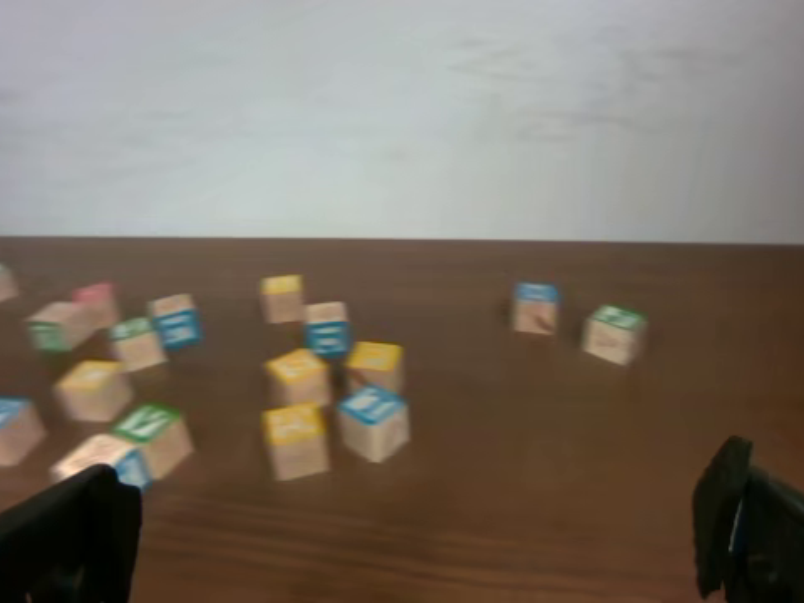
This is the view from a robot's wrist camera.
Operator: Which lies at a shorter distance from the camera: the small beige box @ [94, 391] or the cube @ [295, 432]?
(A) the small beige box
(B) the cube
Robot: B
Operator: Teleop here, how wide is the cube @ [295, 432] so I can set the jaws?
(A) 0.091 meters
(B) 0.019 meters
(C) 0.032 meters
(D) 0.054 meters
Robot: C
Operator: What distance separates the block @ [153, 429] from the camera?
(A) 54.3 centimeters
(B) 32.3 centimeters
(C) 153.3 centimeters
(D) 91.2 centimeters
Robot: B
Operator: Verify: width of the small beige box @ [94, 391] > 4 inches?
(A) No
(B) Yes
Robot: A
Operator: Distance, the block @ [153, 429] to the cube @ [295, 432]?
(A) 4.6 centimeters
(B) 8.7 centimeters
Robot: B
